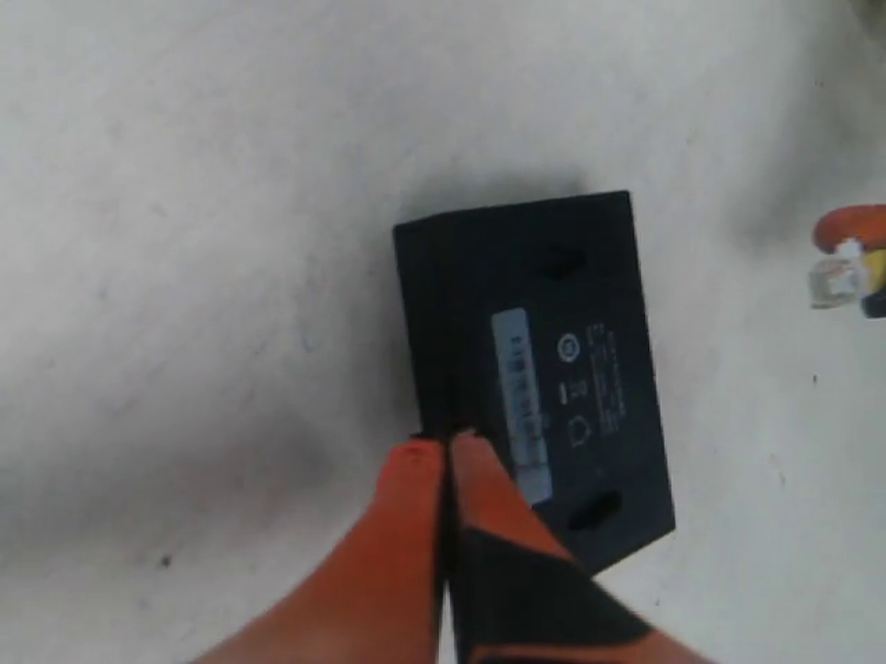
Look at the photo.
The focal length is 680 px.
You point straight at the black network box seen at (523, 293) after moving 15 mm right and 26 mm up.
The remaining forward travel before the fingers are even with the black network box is 26 mm.
